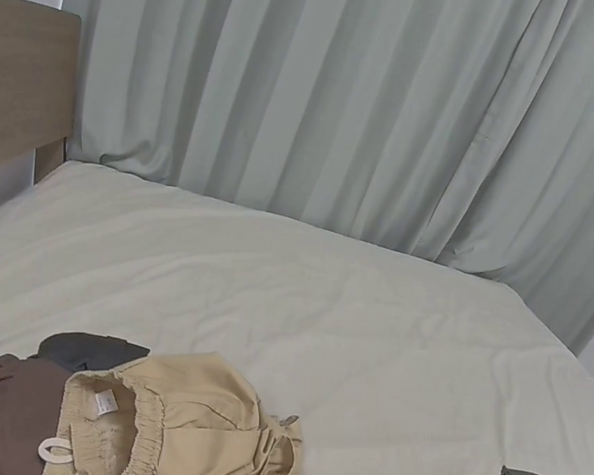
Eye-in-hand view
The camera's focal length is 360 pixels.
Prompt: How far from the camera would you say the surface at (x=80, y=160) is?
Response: roughly 1137 mm

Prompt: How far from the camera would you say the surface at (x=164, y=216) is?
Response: roughly 995 mm

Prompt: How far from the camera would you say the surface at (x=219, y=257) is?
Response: roughly 888 mm

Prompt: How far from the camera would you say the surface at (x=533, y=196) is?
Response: roughly 1382 mm

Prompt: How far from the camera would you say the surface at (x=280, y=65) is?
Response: roughly 1138 mm

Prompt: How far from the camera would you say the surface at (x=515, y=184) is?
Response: roughly 1364 mm

